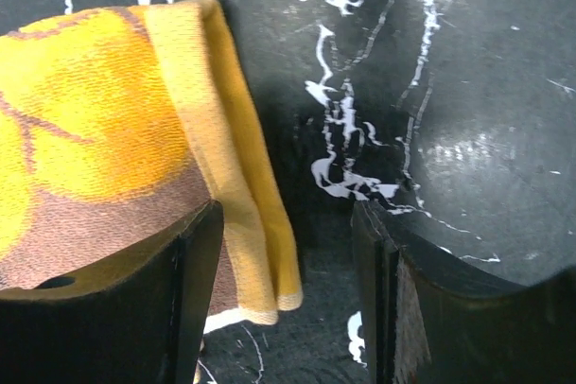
(1) How far forward, along the gripper's axis, is the cloth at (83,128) from the tips of the jaws in metres?
Solution: 0.009 meters
(2) gripper to the cloth: go left or go right?
A) left B) right
Solution: A)
